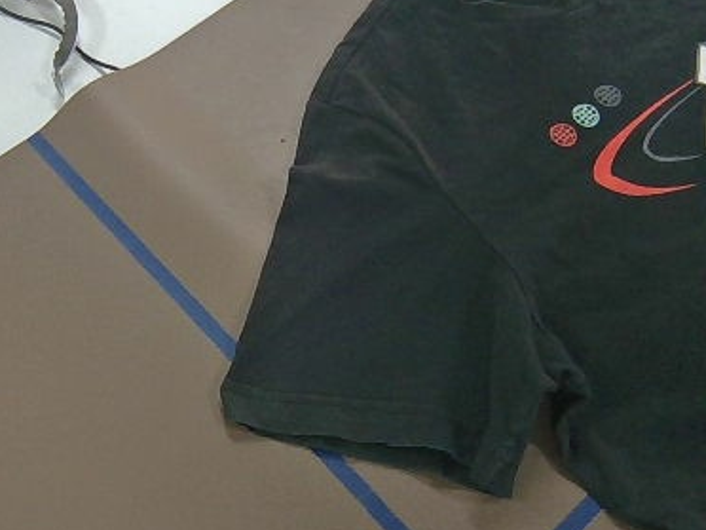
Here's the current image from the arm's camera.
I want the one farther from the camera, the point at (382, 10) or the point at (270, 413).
The point at (382, 10).
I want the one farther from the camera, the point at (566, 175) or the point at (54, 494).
The point at (566, 175).
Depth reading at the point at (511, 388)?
0.474 metres.
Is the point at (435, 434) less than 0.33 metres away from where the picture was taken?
No.
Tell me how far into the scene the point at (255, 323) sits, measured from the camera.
0.511 metres.
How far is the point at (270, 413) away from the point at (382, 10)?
0.304 metres.
